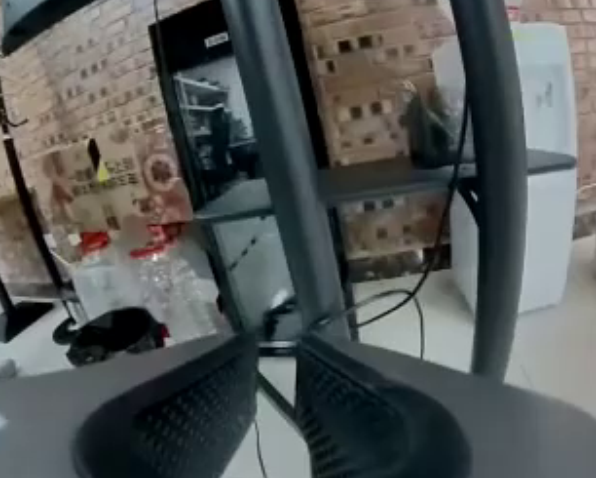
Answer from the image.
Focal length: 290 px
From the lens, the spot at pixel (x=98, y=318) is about 0.74 m away.
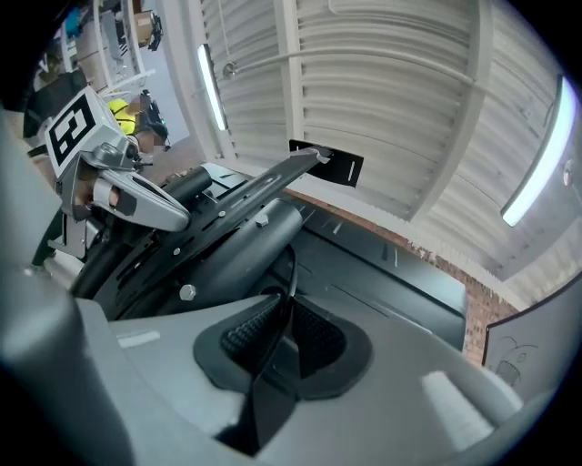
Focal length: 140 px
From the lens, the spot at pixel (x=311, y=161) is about 0.30 m away.
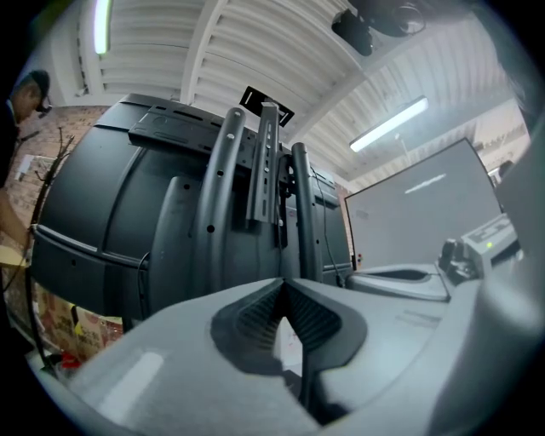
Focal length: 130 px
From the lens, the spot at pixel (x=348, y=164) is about 2.30 m away.
